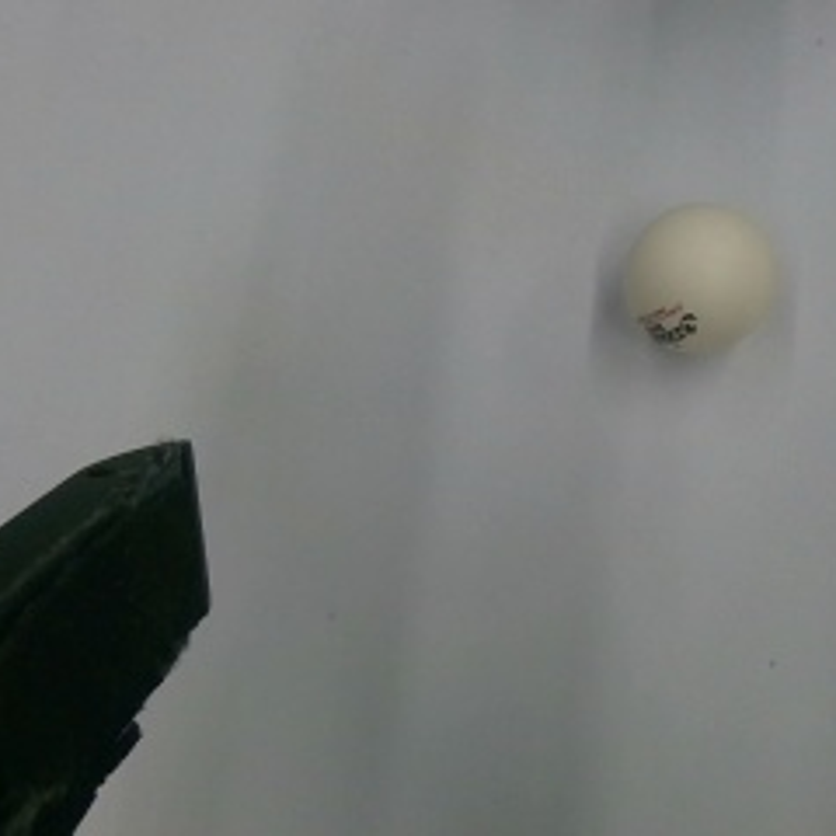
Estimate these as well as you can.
<question>For the ball seen at 698,280, is its width over 60 mm?</question>
<answer>nope</answer>
<question>From where this photo was taken, how far away is the ball seen at 698,280? Give it in mm. Answer in a sentence.</question>
<answer>It's roughly 190 mm from the lens.</answer>
